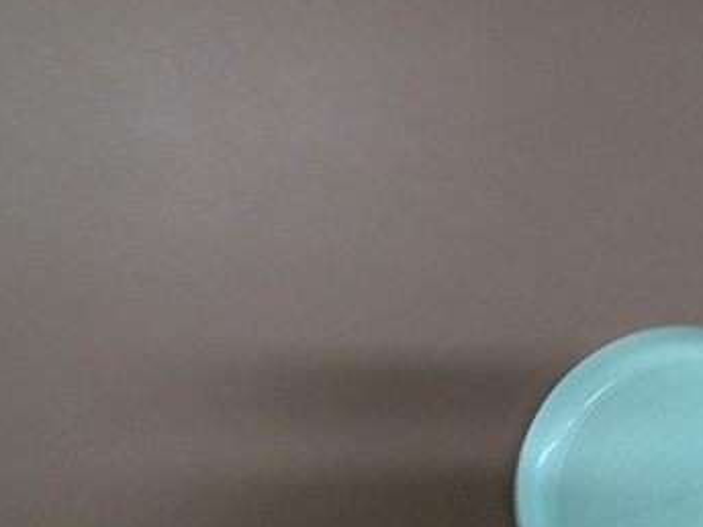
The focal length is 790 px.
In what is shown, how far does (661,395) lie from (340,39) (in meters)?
0.250

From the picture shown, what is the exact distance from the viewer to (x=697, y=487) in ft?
1.330

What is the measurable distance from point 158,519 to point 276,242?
164mm

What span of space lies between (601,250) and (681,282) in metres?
0.049

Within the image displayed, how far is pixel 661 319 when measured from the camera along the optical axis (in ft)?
1.405

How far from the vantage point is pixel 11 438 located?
0.428 m

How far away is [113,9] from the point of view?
1.371 feet

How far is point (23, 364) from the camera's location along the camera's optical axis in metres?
0.426

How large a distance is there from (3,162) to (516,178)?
0.884ft

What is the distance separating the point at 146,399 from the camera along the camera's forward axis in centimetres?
42.8

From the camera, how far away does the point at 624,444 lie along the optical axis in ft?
1.321

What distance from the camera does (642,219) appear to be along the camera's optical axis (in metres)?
0.426

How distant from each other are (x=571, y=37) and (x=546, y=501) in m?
0.248

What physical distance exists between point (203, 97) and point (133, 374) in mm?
151

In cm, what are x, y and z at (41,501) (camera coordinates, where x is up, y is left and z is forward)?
(-12.8, 16.6, 43.0)

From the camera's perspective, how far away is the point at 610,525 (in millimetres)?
408

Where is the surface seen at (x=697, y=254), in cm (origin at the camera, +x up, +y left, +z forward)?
(0.5, -19.1, 42.7)

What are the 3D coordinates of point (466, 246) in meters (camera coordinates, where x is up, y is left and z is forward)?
(0.009, -0.063, 0.425)
